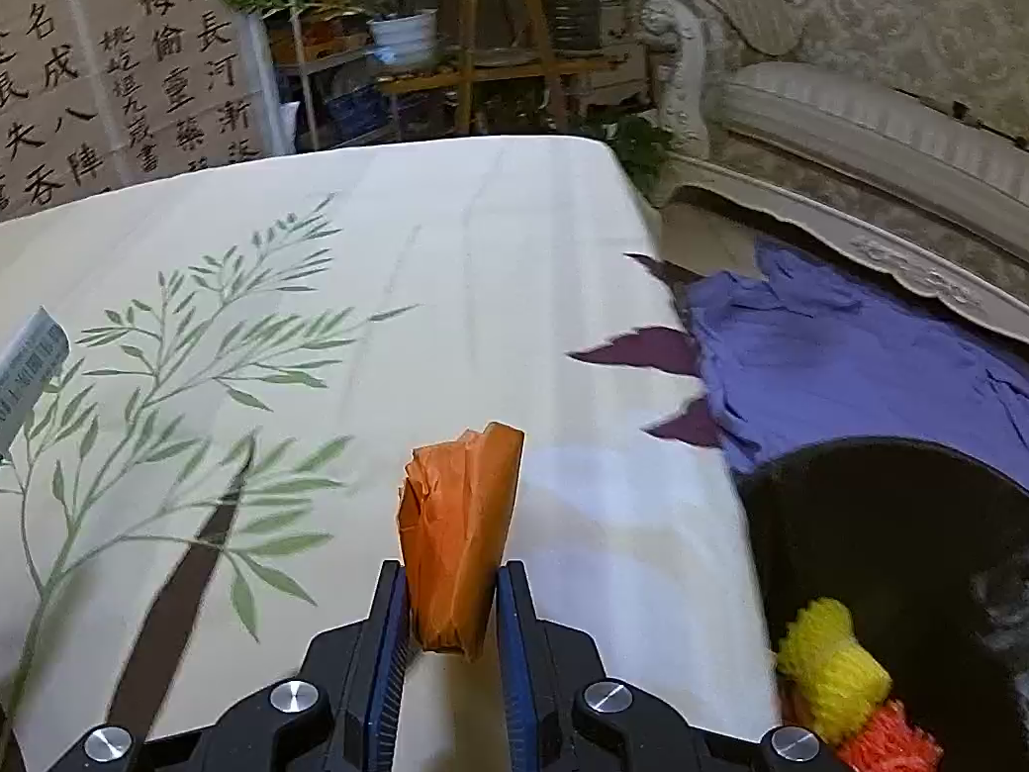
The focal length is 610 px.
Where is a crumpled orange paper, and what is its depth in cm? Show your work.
Pixel: (459, 530)
Edges: (429, 651), (469, 430)
Apparent size = sqrt((469 - 429)**2 + (651 - 430)**2) = 225 px
Actual size ~ 4.7 cm
Distance = focal length * actual size / apparent size = 610 * 4.7 / 225 = 12.7 cm
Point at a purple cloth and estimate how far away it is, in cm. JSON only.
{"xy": [879, 377], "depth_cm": 106.5}
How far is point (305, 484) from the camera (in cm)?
18.9
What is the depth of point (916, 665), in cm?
26.4
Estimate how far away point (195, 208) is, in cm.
37.8
